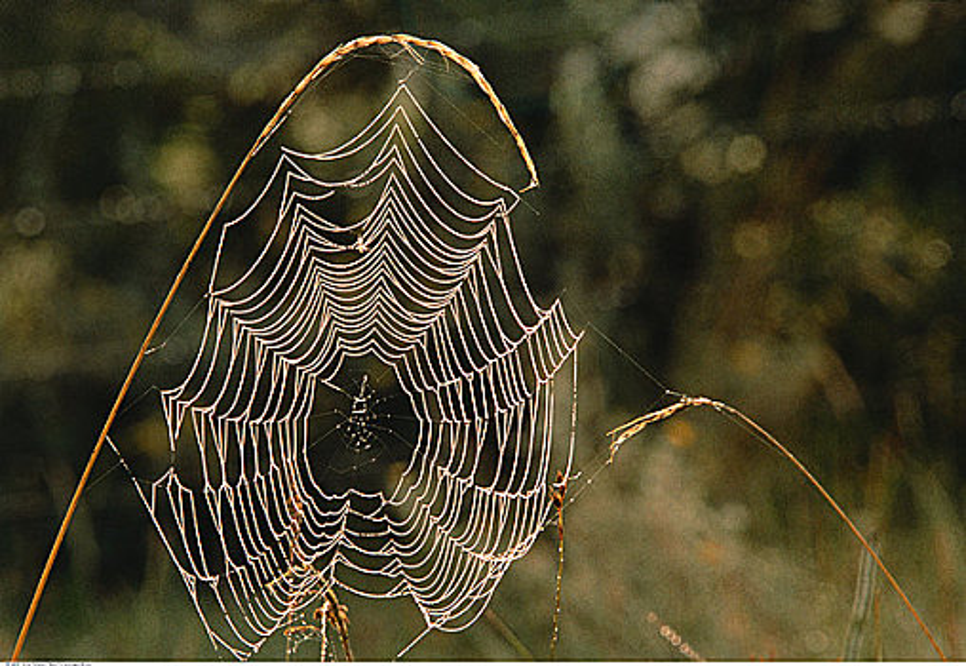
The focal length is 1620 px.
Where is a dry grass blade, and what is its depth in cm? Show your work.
Location: (792, 459)
Opposite edges: (670, 406), (944, 653)
Size in pixels = sqrt((944 - 670)**2 + (653 - 406)**2) = 369 px
Real size ~ 15.0 cm
Depth = focal length * real size / size in pixels = 1620 * 15.0 / 369 = 65.9 cm
